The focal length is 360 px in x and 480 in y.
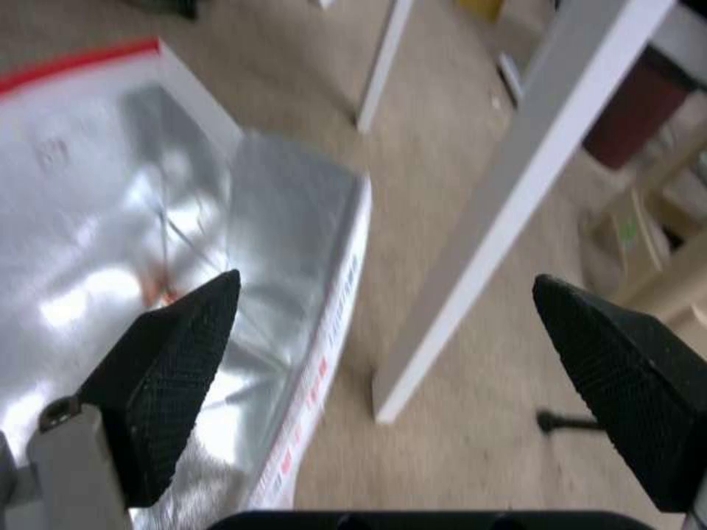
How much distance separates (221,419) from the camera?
0.423m

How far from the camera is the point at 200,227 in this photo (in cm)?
37.3

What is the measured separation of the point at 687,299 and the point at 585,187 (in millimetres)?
504

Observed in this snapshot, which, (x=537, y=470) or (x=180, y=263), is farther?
(x=537, y=470)

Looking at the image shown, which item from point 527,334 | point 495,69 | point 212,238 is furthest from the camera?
point 495,69

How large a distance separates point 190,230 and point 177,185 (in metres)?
0.050

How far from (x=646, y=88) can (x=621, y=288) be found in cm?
67.1

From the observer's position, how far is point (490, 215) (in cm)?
29.2

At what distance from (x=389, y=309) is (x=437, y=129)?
51.4 cm

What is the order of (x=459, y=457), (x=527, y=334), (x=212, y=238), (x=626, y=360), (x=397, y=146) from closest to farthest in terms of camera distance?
(x=626, y=360) < (x=212, y=238) < (x=459, y=457) < (x=527, y=334) < (x=397, y=146)

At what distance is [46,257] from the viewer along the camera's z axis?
1.017ft

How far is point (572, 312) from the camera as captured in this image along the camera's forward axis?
0.097 m

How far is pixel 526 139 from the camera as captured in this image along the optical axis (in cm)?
25.8

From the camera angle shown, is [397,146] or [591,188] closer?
[397,146]

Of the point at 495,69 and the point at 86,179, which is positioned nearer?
the point at 86,179

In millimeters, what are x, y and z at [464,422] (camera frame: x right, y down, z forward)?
(160, 168, 519)

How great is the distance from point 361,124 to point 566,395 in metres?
0.582

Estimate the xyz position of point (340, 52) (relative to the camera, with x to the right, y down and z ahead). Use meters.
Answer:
(-0.038, -0.449, 0.983)

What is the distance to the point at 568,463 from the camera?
54.1cm

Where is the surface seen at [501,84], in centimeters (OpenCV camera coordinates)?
(52.9, -49.6, 126.8)

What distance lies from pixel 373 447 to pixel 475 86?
1.029 meters

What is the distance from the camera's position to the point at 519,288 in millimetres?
714

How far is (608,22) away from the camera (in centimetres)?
20.2
